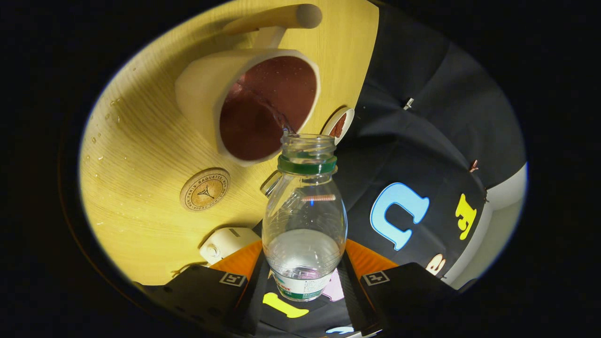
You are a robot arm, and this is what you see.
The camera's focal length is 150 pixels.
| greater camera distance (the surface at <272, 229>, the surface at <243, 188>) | The surface at <243, 188>. |
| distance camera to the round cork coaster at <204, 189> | 7.5in. |
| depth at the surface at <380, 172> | 27.7in. |
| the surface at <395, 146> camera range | 30.1in. |
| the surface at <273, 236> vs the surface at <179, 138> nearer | The surface at <273, 236>. |
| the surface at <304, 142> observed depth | 2.9in. |
